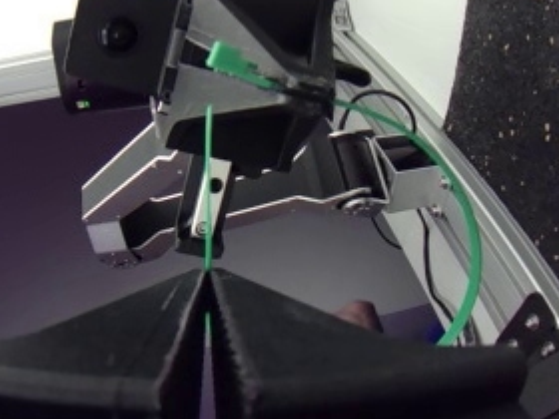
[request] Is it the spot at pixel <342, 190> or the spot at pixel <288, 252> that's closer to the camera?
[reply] the spot at pixel <342, 190>
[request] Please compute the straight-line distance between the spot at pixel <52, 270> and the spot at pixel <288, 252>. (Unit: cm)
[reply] 88 centimeters
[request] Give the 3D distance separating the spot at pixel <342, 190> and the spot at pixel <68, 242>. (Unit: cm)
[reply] 150 centimeters
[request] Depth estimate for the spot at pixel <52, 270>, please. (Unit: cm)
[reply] 153 centimeters
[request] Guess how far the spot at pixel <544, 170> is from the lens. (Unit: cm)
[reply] 34 centimeters
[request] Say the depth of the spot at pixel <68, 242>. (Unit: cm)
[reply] 164 centimeters
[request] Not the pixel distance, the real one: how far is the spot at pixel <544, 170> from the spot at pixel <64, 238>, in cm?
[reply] 170 centimeters
